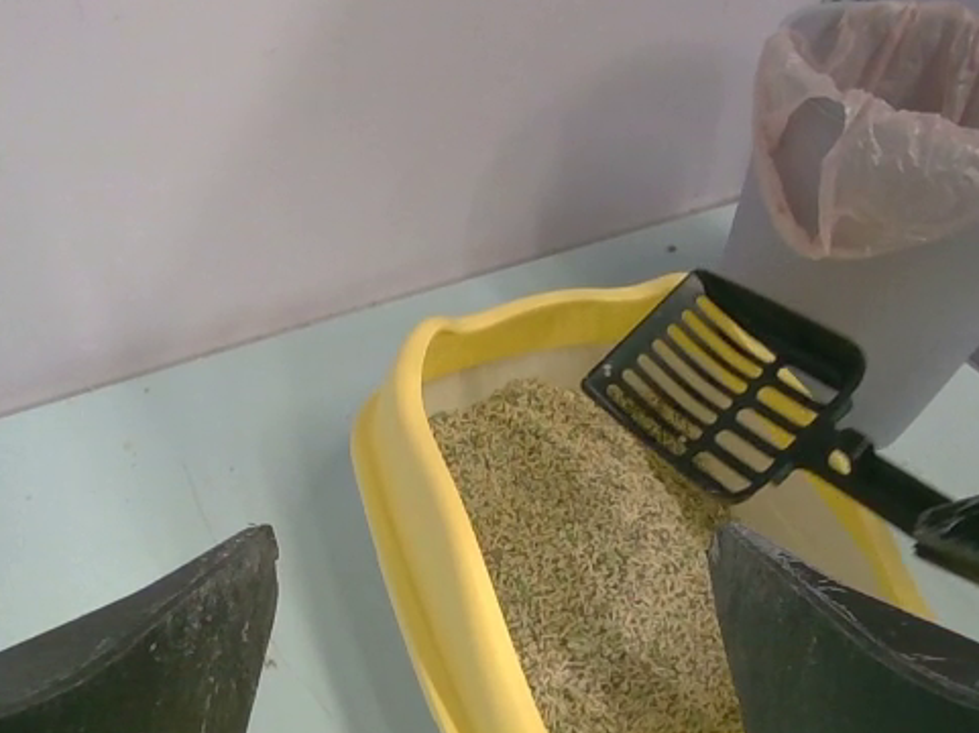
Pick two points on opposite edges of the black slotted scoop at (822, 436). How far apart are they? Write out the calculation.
Physical size ≈ 16.7 cm
Edges: (625, 338), (947, 499)
Size in pixels = √((947 - 625)² + (499 - 338)²) = 360 px
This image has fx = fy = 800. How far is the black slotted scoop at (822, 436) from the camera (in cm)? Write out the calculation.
Distance from the camera = focal length · physical size / size in pixels = 800 · 16.7 / 360 = 37.1 cm
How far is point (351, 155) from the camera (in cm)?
60.0
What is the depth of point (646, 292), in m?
0.51
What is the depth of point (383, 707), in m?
0.46
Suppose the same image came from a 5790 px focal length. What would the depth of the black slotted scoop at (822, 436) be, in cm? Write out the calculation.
Distance from the camera = focal length · physical size / size in pixels = 5790 · 16.7 / 360 = 268.6 cm
